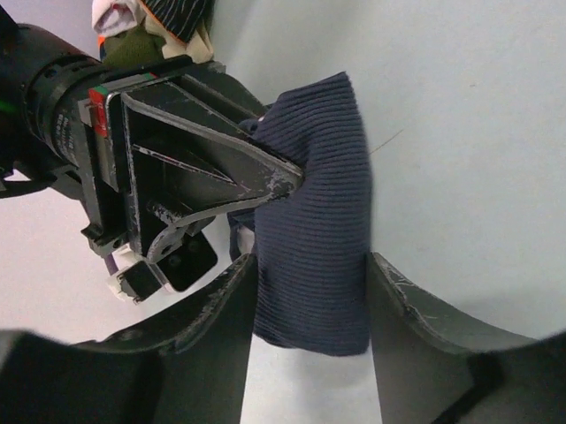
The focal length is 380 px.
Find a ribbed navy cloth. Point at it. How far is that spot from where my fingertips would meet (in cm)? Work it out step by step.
Where the fingertips would meet: at (310, 261), depth ≈ 14.9 cm
Ribbed navy cloth: at (313, 224), depth ≈ 14.9 cm
Ahead = object depth − fingertip depth = 14.9 − 14.9 = 0.0 cm
Right of the fingertips ≈ 0.1 cm
Down from the fingertips ≈ -1.4 cm
Total distance = √(ahead² + right² + down²) = √(0.0² + 0.1² + (-1.4)²) = 1.4 cm
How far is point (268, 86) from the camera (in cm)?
21.0
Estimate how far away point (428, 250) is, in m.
0.13
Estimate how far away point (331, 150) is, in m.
0.14
